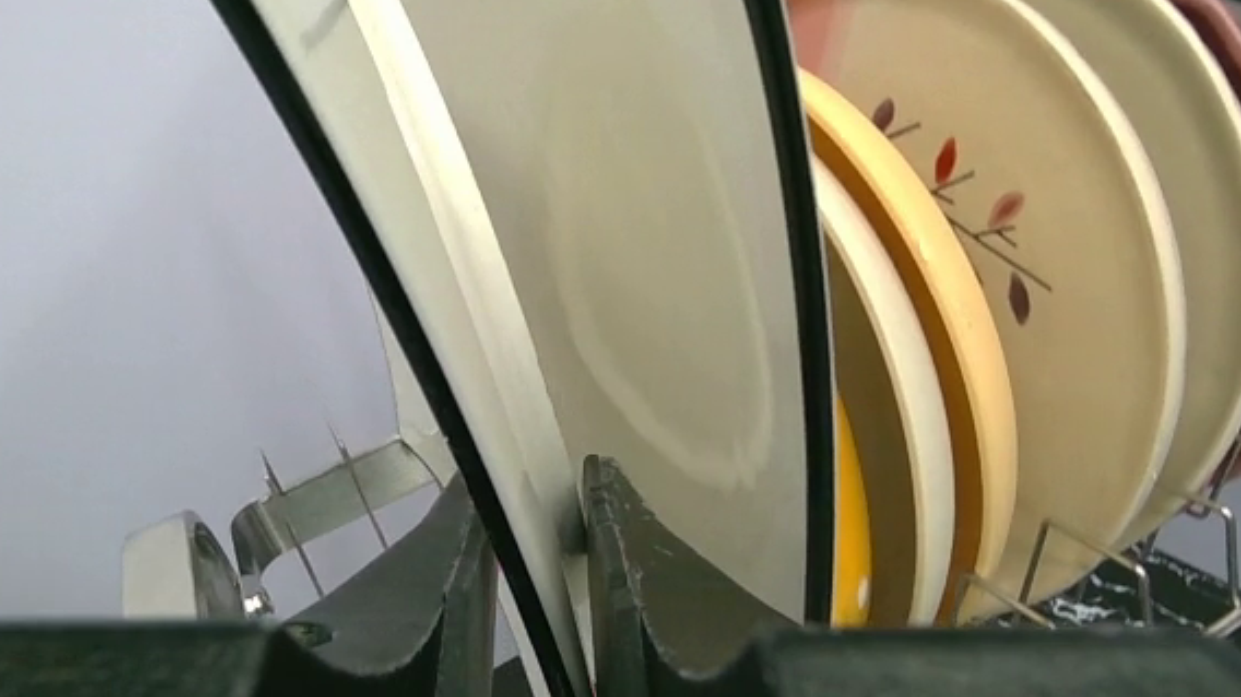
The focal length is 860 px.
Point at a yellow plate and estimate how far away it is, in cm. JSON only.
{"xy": [859, 156], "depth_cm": 18.4}
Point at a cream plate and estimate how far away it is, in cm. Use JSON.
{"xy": [1034, 167], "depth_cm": 20.9}
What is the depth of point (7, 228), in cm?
45.5
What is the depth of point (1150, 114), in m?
0.201
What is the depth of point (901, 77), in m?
0.240
